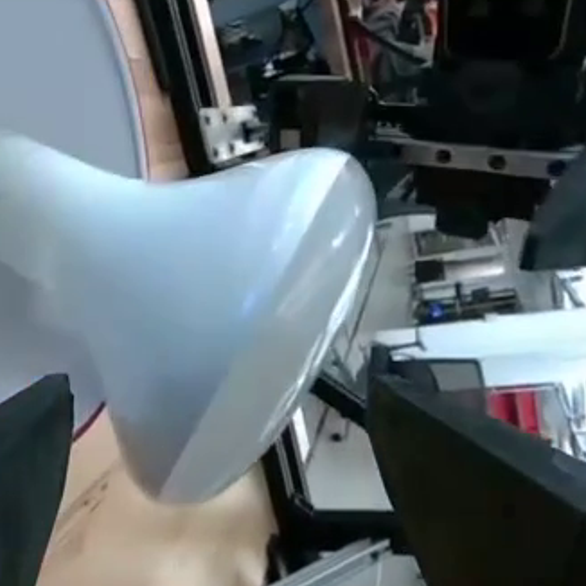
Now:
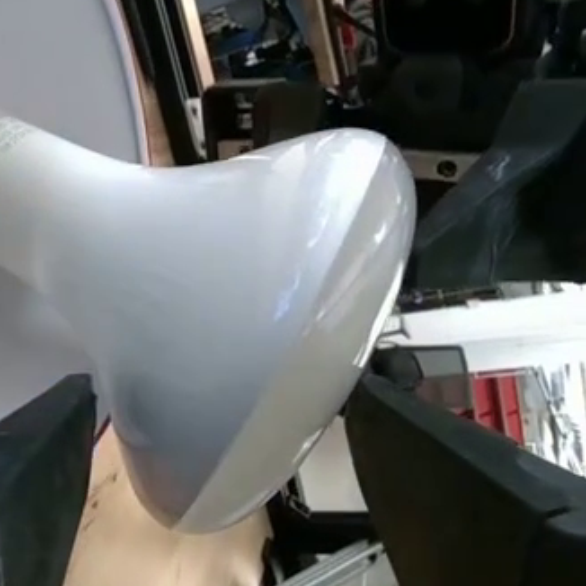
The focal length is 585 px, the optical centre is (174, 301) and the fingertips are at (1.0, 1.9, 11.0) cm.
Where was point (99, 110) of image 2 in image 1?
[101, 126]
